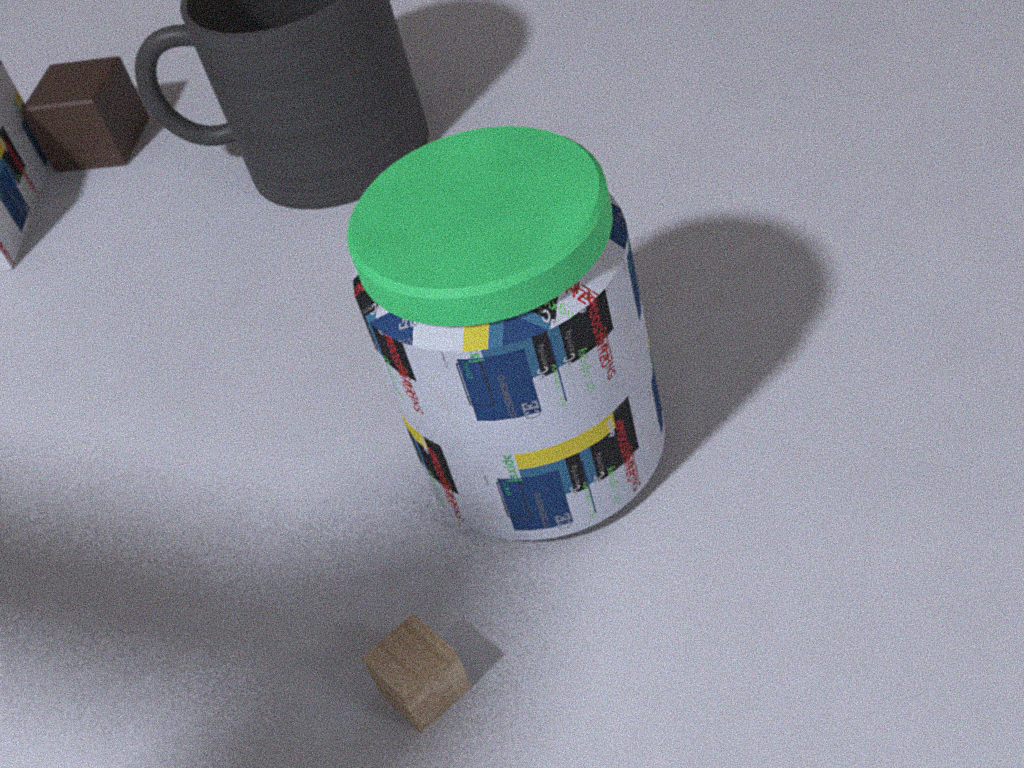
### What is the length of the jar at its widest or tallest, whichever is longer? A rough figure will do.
around 0.14 metres

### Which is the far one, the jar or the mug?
the mug

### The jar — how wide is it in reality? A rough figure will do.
around 0.08 metres

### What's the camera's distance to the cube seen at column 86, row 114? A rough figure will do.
around 0.67 metres

